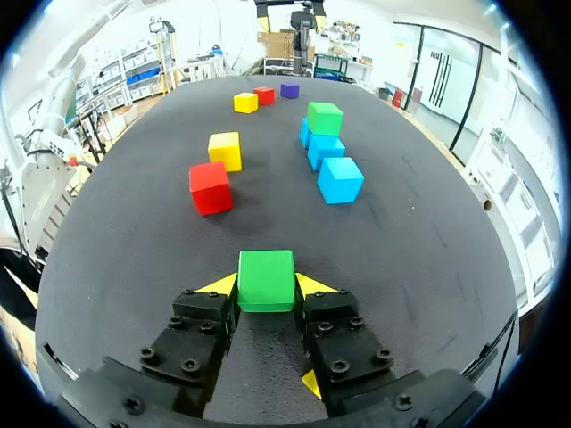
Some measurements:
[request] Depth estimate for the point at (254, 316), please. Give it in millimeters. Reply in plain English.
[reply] About 102 millimetres.
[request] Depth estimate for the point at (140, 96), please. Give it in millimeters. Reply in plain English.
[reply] About 3238 millimetres.
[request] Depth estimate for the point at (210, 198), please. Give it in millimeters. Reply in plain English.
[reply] About 139 millimetres.
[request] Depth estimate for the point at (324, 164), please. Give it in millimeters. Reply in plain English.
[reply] About 160 millimetres.
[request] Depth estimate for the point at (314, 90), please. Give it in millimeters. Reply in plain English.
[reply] About 420 millimetres.
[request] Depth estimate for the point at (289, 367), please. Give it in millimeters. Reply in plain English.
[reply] About 81 millimetres.
